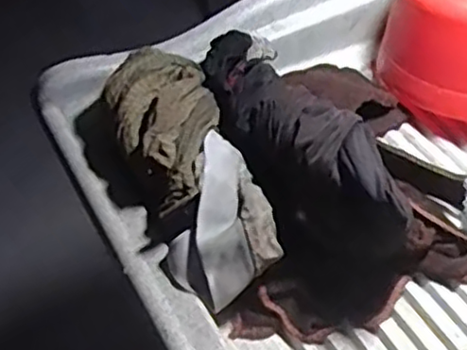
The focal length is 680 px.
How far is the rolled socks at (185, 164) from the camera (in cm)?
52.0
